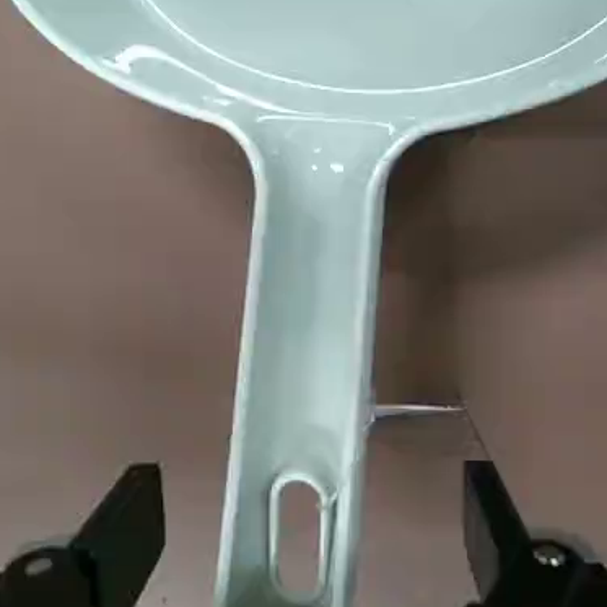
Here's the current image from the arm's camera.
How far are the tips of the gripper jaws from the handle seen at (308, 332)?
about 3.9 centimetres
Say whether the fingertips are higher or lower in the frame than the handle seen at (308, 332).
lower
